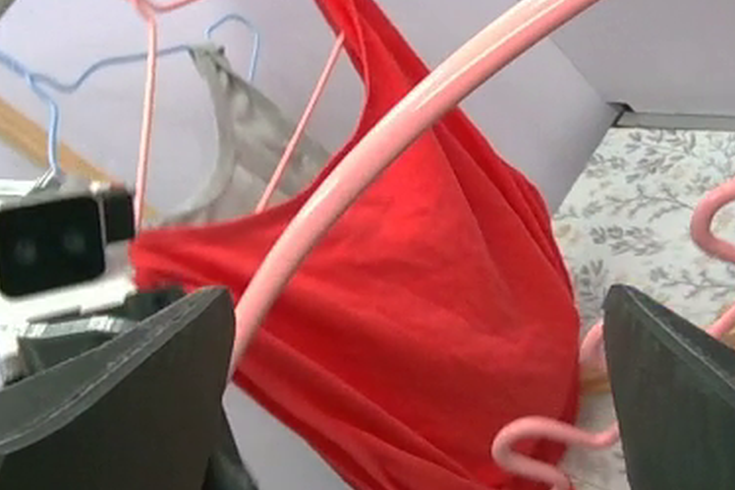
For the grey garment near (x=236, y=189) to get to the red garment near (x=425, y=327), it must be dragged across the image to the right.
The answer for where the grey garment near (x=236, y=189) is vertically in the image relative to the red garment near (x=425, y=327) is up.
